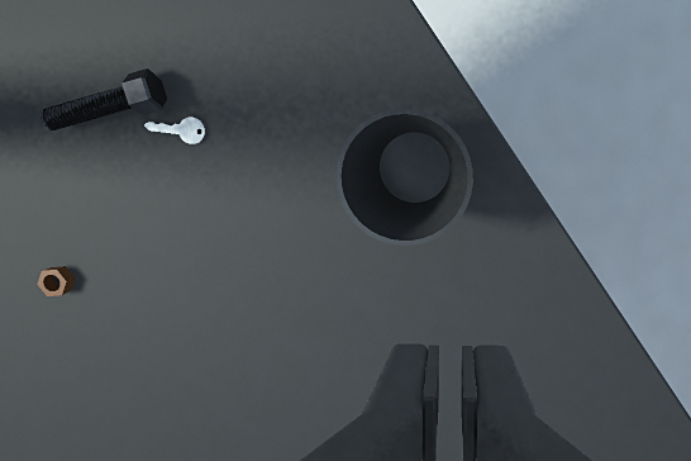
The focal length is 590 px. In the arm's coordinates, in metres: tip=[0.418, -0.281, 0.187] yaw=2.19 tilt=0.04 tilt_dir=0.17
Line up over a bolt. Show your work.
Bolt: pixel (110, 101)
Spot straight below the gripper: (457, 209)
Error right in the image: about -0.233 m
Error up in the image: about 0.061 m
Image right, in the arm's axes = (cos(yaw), sin(yaw)) = (cos(2.19), sin(2.19)) = (-0.580, 0.814)
Image up, in the arm's axes = (-sin(yaw), cos(yaw)) = (-0.814, -0.580)
Move = error right * image right + error up * image up = -0.233 * (-0.580, 0.814) + 0.061 * (-0.814, -0.580) = (0.085, -0.225) m
New position = tip + move = (0.418, -0.281) + (0.085, -0.225) = (0.503, -0.506) m
Distance to move = sqrt(0.085^2 + (-0.225)^2) = 0.241 m
Lined up before the move (within 0.02 m)? 0.241 >= 0.02, so no
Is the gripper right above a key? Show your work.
Key: pixel (182, 129)
Spot straight below the gripper: (457, 209)
Error right in the image: about -0.192 m
Error up in the image: about 0.042 m
Image right, in the arm's axes = (cos(yaw), sin(yaw)) = (cos(2.19), sin(2.19)) = (-0.580, 0.814)
Image up, in the arm's axes = (-sin(yaw), cos(yaw)) = (-0.814, -0.580)
Move = error right * image right + error up * image up = -0.192 * (-0.580, 0.814) + 0.042 * (-0.814, -0.580) = (0.077, -0.181) m
New position = tip + move = (0.418, -0.281) + (0.077, -0.181) = (0.495, -0.462) m
Distance to move = sqrt(0.077^2 + (-0.181)^2) = 0.197 m
Lined up (within 0.02 m)? 0.197 >= 0.02, so no
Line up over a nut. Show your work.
Nut: pixel (51, 285)
Spot straight below the gripper: (457, 209)
Error right in the image: about -0.297 m
Error up in the image: about -0.072 m
Image right, in the arm's axes = (cos(yaw), sin(yaw)) = (cos(2.19), sin(2.19)) = (-0.580, 0.814)
Image up, in the arm's axes = (-sin(yaw), cos(yaw)) = (-0.814, -0.580)
Move = error right * image right + error up * image up = -0.297 * (-0.580, 0.814) + (-0.072) * (-0.814, -0.580) = (0.231, -0.200) m
New position = tip + move = (0.418, -0.281) + (0.231, -0.200) = (0.649, -0.481) m
Distance to move = sqrt(0.231^2 + (-0.200)^2) = 0.306 m
Lined up before the move (within 0.02 m)? 0.306 >= 0.02, so no
